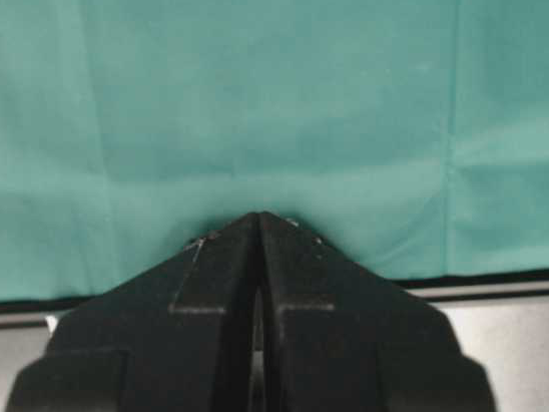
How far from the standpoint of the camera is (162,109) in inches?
16.86

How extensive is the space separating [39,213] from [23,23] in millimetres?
130

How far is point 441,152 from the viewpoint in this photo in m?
0.442

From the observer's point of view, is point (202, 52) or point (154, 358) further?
point (202, 52)

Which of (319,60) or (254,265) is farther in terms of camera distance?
(319,60)

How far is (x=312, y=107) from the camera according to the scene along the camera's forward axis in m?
0.430

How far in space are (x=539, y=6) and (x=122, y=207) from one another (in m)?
0.302

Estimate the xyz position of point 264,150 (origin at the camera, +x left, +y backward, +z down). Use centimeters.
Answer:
(0.6, -44.1, -3.7)

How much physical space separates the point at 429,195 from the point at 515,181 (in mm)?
59

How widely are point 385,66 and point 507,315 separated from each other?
0.215m

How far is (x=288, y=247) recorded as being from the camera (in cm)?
12.3

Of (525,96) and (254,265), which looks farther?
(525,96)

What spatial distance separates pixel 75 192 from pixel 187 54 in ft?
0.412

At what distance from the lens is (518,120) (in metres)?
0.435

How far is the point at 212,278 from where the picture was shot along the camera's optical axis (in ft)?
0.349

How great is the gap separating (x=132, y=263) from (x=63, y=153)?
0.306 feet

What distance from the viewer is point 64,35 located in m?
0.408

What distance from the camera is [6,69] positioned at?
0.415 metres

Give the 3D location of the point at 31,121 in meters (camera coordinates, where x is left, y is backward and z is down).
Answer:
(0.161, -0.430, -0.056)

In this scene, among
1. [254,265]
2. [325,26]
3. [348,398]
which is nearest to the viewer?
[348,398]

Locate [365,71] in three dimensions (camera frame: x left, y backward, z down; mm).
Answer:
(-58, -421, -86)

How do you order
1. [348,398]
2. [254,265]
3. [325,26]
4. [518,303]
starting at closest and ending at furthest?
[348,398] < [254,265] < [325,26] < [518,303]

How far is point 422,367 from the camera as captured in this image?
8.0 cm
